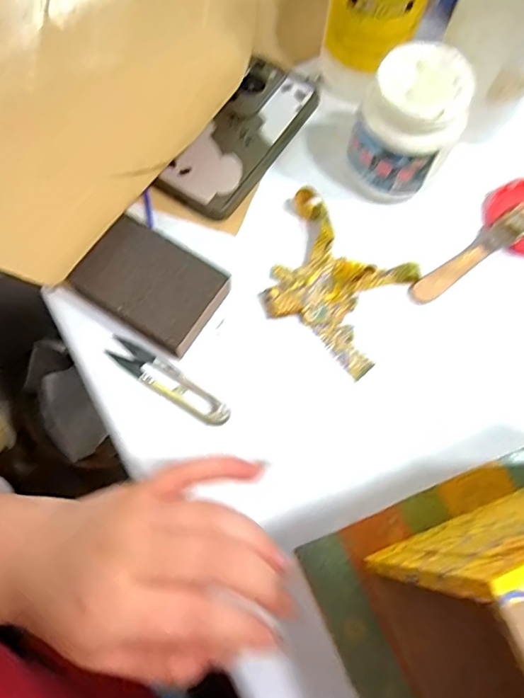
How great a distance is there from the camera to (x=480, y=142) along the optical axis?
17.55 inches

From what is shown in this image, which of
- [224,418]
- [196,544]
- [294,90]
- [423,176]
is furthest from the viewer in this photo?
[294,90]

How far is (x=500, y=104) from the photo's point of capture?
0.41 meters

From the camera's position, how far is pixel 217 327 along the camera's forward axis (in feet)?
1.27

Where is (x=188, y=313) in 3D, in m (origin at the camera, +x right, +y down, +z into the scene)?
(-0.052, -0.025, 0.366)

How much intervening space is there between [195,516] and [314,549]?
125 millimetres

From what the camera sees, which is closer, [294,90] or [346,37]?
[346,37]

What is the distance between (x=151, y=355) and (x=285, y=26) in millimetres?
326

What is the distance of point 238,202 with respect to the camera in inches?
16.67

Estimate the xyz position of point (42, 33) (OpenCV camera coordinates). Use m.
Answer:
(-0.178, -0.256, 0.419)

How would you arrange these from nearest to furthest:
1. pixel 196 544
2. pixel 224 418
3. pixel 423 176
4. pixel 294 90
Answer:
pixel 196 544 < pixel 224 418 < pixel 423 176 < pixel 294 90

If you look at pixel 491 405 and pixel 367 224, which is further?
pixel 367 224

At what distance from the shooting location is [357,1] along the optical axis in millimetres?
385

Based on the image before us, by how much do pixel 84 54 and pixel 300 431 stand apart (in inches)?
13.58

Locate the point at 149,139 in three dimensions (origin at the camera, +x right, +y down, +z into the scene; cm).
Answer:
(-10.0, -18.5, 45.7)

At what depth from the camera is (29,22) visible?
1.368ft

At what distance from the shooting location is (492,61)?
0.38 meters

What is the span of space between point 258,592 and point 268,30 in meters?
0.46

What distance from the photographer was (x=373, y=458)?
1.191 ft

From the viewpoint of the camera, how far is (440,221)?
17.00 inches

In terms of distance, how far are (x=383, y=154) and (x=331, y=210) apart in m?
0.06

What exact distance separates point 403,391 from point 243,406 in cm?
11.8
